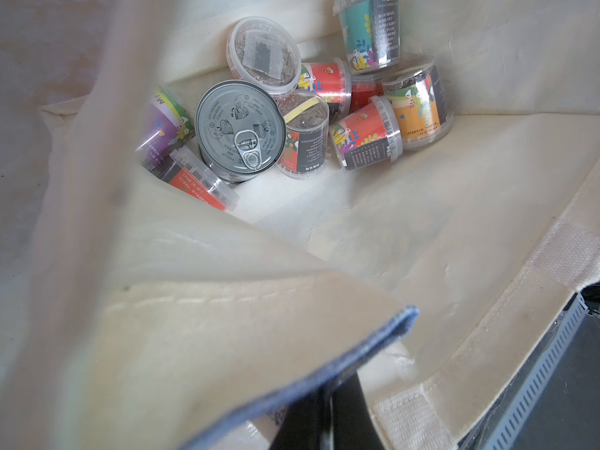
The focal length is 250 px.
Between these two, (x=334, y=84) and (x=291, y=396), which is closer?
(x=291, y=396)

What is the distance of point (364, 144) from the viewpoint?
264 millimetres

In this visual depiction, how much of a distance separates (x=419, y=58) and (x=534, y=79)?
10.8 centimetres

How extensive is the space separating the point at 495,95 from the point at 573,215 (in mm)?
143

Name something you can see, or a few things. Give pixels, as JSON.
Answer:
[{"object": "silver pull-ring can", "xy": [240, 130]}]

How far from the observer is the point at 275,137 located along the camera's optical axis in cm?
22.3

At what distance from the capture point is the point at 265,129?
22.0 cm

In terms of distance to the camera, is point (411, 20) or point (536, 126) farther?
point (411, 20)

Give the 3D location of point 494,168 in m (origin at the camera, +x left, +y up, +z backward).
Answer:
(-0.177, 0.048, -0.212)

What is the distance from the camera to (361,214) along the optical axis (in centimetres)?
27.7

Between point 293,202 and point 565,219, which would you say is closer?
point 565,219

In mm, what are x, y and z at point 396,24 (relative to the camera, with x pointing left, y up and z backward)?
(-98, 190, -240)

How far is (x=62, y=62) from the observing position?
26.0cm

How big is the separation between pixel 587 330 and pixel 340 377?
0.64 meters

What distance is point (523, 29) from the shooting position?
18.8 centimetres

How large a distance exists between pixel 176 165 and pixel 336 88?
0.18 metres

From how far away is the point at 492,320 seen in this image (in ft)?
0.51

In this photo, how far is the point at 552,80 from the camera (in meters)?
0.19
